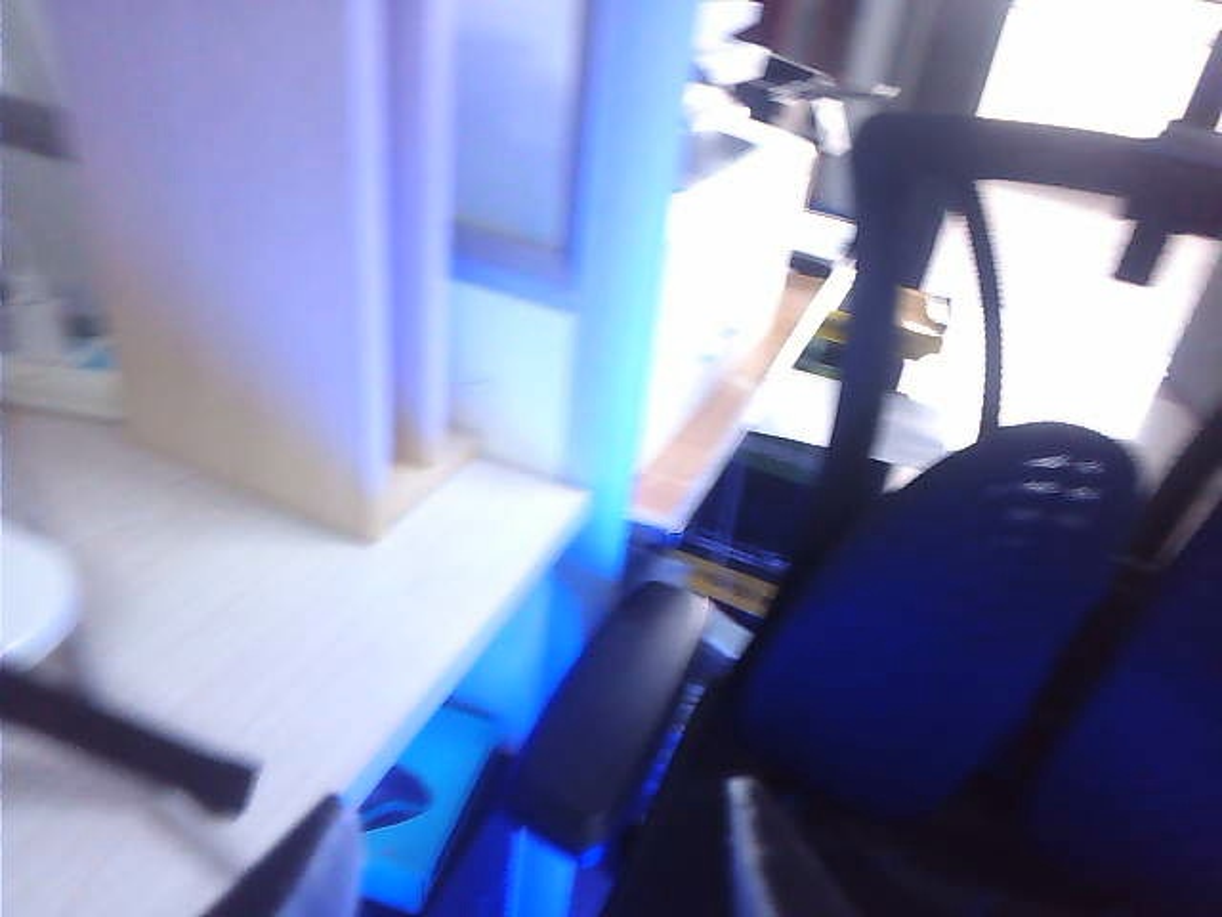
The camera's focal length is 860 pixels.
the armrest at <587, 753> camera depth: 53.9 centimetres
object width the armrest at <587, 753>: 7.3 centimetres
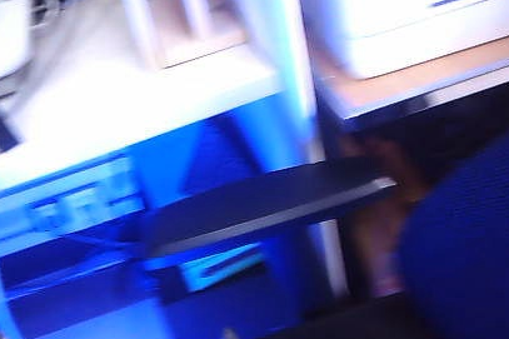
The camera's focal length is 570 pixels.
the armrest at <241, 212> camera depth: 57.9 centimetres
